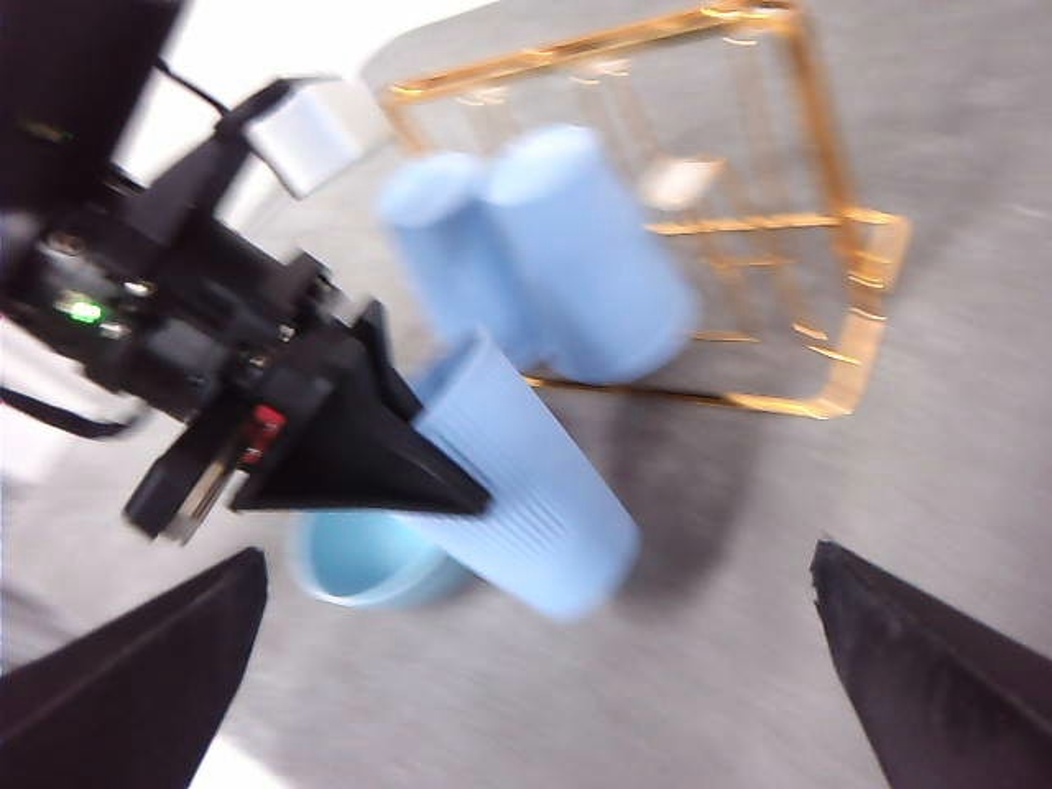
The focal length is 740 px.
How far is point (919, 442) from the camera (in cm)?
32.3
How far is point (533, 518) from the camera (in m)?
0.271
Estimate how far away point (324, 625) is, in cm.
44.3
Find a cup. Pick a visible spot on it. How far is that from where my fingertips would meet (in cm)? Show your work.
Where the fingertips would meet: pixel (545, 570), depth: about 12.3 cm
Cup: pixel (615, 304), depth: about 35.3 cm
Ahead = object depth - fingertip depth = 35.3 - 12.3 = 23.0 cm
Right of the fingertips: about 3.5 cm
Down from the fingertips: about -7.1 cm
Total distance = sqrt(ahead^2 + right^2 + down^2) = sqrt(23.0^2 + 3.5^2 + (-7.1)^2) = 24.3 cm
